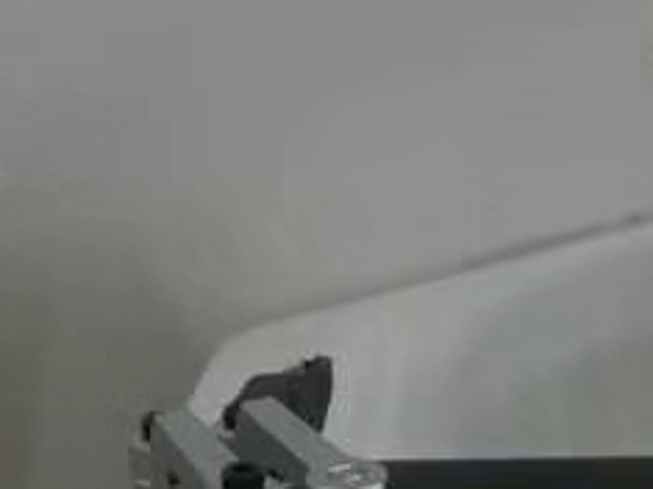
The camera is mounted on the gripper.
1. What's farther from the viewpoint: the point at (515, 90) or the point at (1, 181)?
point at (1, 181)
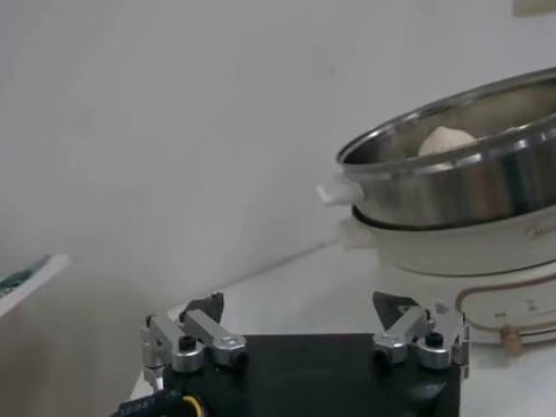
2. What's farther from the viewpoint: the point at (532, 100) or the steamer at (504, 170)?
point at (532, 100)
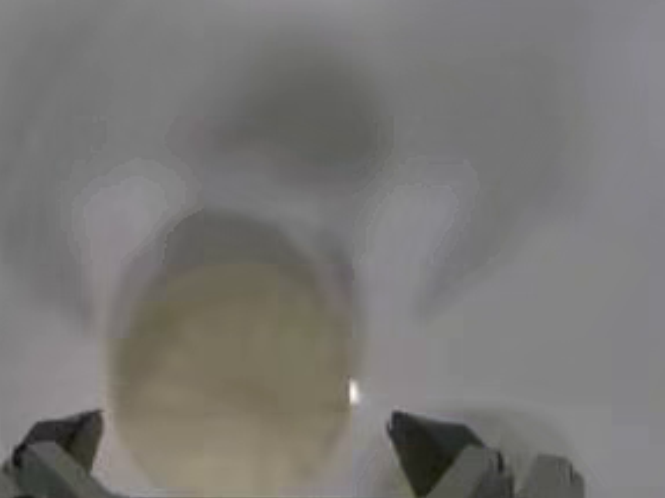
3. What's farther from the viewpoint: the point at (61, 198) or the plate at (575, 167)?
plate at (575, 167)
